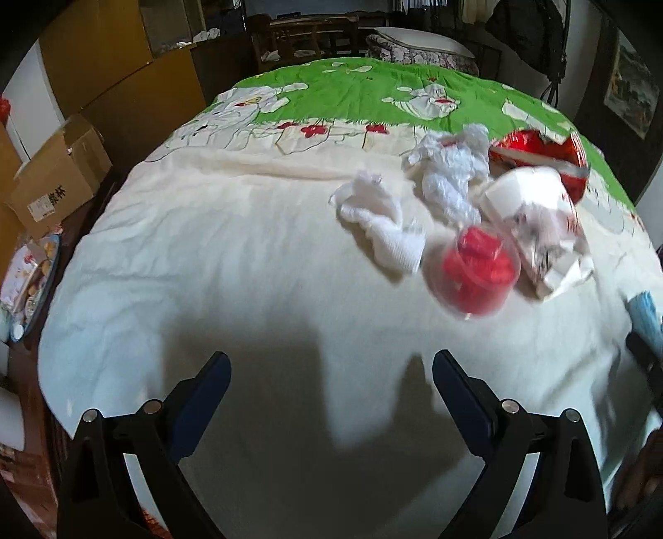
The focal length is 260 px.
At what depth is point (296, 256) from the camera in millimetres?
160

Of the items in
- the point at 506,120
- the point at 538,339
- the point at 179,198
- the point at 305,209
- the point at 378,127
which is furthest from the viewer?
the point at 506,120

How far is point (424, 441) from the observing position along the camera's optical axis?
10.3 cm

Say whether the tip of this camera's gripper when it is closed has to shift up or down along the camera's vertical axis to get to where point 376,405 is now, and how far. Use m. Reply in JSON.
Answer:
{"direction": "down", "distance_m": 0.026}

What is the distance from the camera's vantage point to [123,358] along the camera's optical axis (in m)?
0.127

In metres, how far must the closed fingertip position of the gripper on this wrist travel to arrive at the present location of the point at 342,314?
0.020

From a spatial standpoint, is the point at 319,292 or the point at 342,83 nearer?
the point at 319,292

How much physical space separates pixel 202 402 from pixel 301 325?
0.230 feet

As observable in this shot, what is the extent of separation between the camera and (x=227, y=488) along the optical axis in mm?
93

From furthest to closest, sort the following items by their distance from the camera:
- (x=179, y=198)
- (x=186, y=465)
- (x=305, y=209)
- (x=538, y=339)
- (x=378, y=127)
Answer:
(x=378, y=127)
(x=179, y=198)
(x=305, y=209)
(x=538, y=339)
(x=186, y=465)

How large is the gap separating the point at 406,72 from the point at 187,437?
62.5cm

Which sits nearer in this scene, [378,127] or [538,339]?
[538,339]

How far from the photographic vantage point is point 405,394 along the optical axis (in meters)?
0.116

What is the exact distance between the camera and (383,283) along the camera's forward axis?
147 millimetres

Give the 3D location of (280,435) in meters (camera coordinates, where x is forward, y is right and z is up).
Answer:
(0.109, -0.026, -0.077)

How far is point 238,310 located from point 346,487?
11.5cm

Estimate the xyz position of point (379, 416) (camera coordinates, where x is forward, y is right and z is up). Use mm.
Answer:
(112, 23, -66)

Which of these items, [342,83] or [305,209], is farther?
[342,83]

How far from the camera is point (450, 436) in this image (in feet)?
0.336

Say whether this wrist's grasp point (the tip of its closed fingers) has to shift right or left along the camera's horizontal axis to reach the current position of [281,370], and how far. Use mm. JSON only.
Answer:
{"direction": "left", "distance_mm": 26}

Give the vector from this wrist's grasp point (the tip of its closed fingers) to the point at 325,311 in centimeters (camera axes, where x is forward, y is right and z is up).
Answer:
(1.0, -0.4, 1.8)

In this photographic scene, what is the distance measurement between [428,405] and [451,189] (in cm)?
13.3

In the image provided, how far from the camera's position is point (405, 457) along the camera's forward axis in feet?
0.327

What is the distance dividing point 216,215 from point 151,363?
0.404 ft

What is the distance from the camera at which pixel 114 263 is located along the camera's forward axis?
16.9 centimetres

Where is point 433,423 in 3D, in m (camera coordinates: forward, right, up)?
(0.107, 0.050, -0.072)

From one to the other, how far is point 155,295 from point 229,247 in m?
0.067
